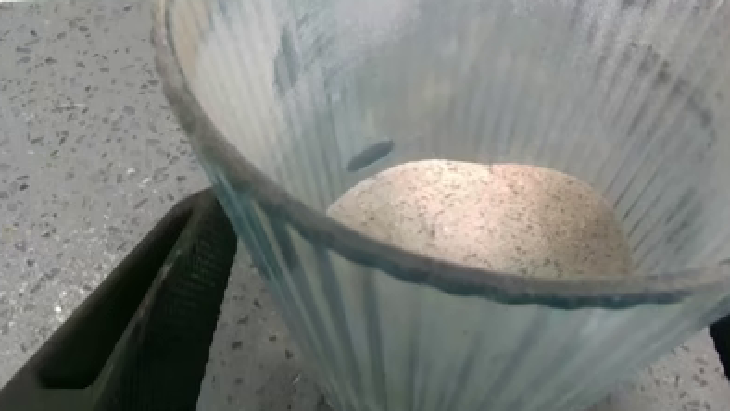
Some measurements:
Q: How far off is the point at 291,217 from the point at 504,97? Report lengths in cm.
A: 10.5 centimeters.
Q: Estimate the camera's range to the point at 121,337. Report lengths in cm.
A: 8.4 centimeters.
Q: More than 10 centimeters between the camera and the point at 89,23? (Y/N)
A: Y.
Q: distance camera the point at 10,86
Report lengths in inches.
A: 8.5 inches.
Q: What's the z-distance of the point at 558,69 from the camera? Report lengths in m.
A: 0.132 meters.
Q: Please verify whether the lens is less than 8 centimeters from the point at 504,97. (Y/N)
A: N.
